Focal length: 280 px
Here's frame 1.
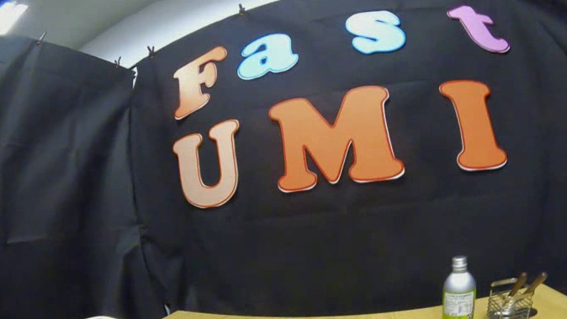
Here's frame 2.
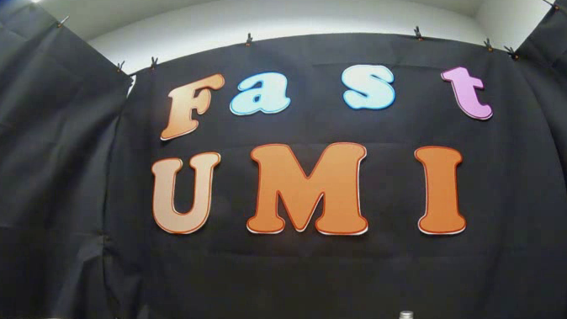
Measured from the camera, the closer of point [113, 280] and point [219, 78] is point [113, 280].
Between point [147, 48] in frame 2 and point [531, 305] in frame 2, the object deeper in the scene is point [147, 48] in frame 2.
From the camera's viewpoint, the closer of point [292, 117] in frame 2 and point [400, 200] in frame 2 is point [400, 200] in frame 2.
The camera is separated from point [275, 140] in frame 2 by 37 in.
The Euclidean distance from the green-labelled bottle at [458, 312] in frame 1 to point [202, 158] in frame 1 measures 37 in.
